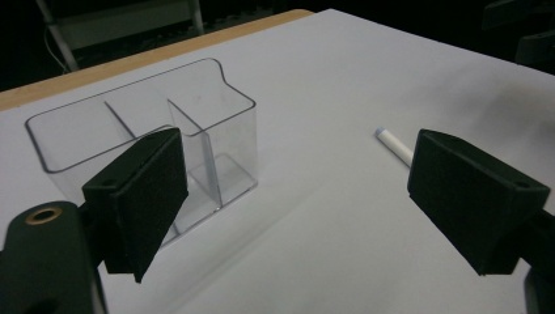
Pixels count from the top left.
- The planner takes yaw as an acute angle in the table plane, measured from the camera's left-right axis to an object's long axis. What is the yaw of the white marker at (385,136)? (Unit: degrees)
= 66
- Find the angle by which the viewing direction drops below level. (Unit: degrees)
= 44
